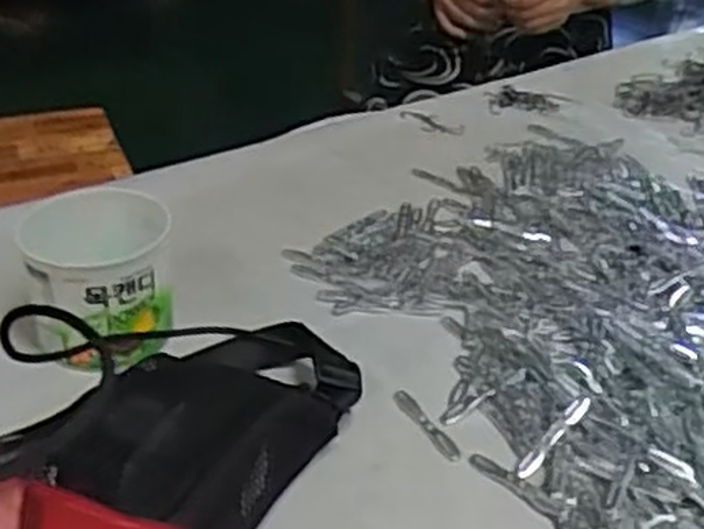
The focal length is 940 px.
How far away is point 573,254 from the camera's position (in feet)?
2.575

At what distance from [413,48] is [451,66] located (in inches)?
2.34

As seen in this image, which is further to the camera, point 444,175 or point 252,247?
point 444,175

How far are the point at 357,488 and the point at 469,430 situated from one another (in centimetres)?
8.7

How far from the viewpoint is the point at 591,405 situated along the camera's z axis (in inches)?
23.78

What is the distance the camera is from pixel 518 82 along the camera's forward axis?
1108 millimetres

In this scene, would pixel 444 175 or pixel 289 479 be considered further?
pixel 444 175

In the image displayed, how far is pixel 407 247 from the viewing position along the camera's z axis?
0.785 metres

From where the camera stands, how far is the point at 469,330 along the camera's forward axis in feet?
2.272

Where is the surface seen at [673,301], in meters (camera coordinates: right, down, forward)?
(0.244, 0.028, 0.713)

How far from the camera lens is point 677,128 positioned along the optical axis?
1022 mm

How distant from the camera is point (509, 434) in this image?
1.989 ft

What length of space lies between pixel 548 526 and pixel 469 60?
0.865 metres

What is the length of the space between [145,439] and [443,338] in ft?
0.830

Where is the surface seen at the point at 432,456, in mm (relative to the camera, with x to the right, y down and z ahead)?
(50, 119, 592)

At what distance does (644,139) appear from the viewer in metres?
0.997

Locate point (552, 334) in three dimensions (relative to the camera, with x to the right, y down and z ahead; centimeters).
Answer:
(14.5, 5.0, 67.9)

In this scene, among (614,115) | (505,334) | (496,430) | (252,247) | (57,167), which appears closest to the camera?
(496,430)

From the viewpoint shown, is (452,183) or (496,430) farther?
(452,183)

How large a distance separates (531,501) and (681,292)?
24.2 centimetres

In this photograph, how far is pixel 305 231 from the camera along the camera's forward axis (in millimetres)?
805

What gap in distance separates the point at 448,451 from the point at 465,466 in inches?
0.55

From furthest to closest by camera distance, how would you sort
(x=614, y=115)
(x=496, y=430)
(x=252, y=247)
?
(x=614, y=115)
(x=252, y=247)
(x=496, y=430)
